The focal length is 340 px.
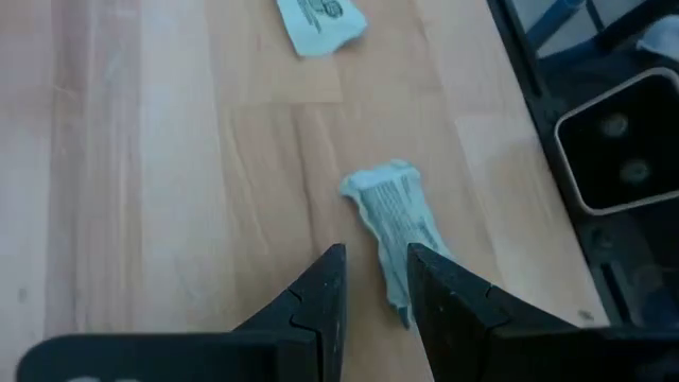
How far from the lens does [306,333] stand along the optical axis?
5.6cm

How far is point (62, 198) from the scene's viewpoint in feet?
0.307

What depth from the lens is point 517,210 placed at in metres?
0.136

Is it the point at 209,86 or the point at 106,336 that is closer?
the point at 106,336

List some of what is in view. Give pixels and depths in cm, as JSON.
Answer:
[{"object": "crumpled green-and-white sachet", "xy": [395, 229], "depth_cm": 11.4}]

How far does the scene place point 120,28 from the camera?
115mm

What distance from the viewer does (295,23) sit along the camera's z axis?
13.5 cm

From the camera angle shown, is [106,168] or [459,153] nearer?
[106,168]

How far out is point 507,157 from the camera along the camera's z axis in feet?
0.471

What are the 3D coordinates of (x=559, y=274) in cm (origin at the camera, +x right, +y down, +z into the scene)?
(8.4, 3.1, 13.1)

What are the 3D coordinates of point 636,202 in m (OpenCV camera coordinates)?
(0.103, 0.003, 0.119)

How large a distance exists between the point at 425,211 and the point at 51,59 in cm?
13.0

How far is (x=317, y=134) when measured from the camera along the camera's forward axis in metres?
0.122

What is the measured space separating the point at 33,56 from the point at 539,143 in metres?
0.189

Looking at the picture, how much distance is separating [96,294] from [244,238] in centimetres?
4.0

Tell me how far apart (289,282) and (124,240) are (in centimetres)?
4.7

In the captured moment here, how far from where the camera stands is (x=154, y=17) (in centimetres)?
12.0
